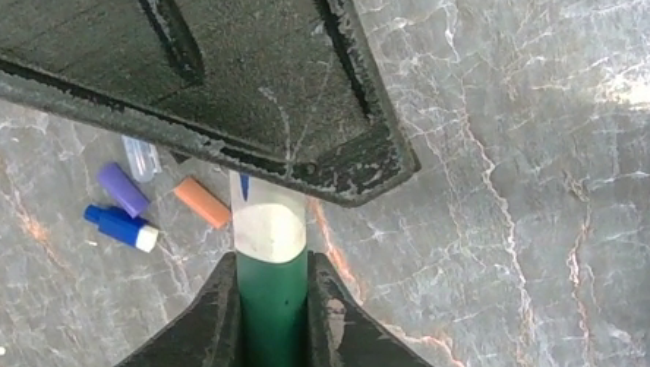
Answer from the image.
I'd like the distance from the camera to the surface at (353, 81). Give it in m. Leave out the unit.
0.095

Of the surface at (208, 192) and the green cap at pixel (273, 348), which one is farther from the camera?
surface at (208, 192)

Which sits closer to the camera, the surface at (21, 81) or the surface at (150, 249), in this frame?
surface at (21, 81)

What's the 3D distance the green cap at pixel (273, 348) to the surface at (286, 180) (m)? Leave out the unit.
0.035

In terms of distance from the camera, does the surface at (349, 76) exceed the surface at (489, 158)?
No.

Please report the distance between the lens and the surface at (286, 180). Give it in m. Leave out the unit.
0.101

